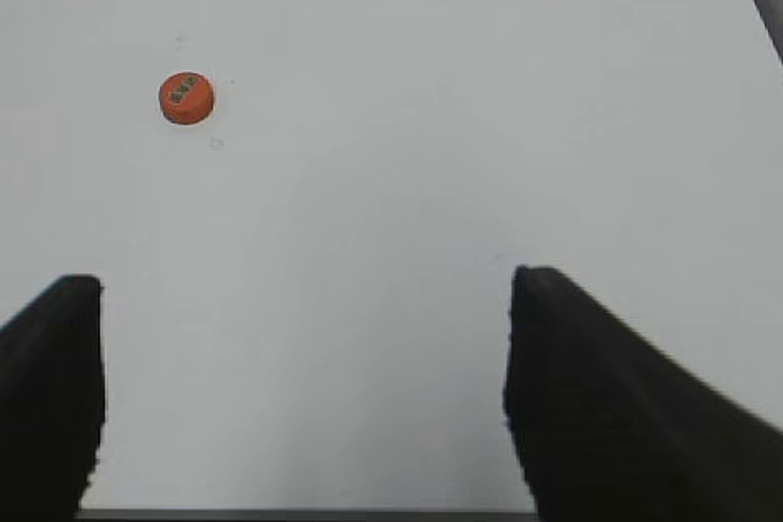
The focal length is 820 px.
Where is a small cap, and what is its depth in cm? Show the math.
Position in the image: (185, 97)
Edge pixels: (159, 98), (214, 98)
Size in pixels = 214 − 159 = 55 px
Actual size ≈ 2.9 cm
Depth = focal length × actual size ÷ size in pixels = 820 × 2.9 ÷ 55 = 43.2 cm
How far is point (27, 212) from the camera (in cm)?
40.3
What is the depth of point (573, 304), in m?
0.10
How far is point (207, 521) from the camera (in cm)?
32.8
